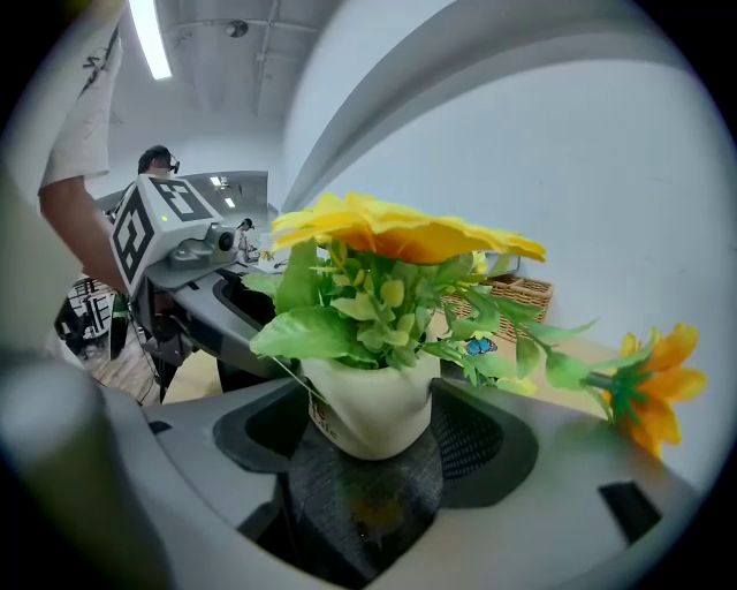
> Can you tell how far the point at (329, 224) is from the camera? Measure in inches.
roughly 2.4 in
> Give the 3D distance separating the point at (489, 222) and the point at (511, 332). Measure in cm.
roughly 26.4 cm
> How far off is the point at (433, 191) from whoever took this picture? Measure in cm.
roughly 46.3 cm
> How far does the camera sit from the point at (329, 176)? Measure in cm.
roughly 105.7 cm
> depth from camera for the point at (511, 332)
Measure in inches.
roughly 9.4 in
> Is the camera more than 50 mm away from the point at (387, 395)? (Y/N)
Y
